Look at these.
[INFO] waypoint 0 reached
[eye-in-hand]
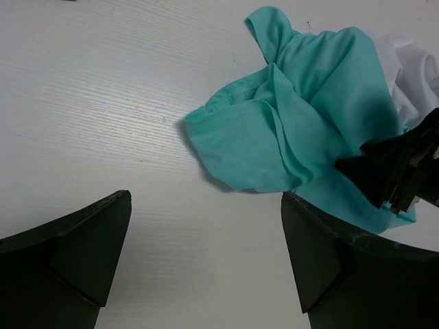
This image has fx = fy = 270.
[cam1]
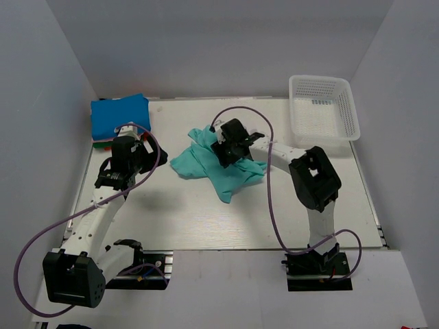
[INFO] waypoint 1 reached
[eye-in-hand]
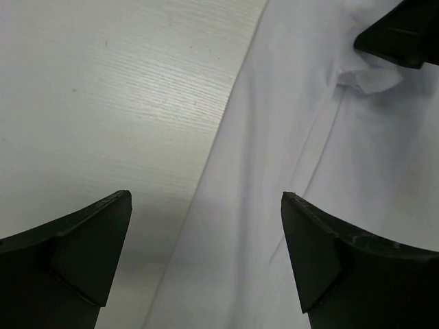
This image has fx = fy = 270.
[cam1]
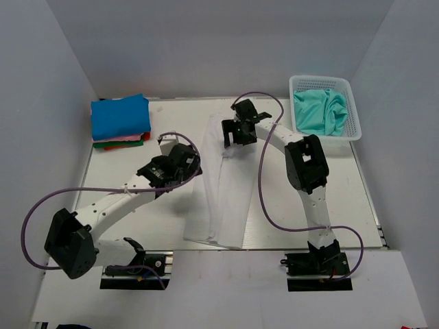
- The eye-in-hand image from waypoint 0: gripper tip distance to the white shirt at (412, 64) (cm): 38.6
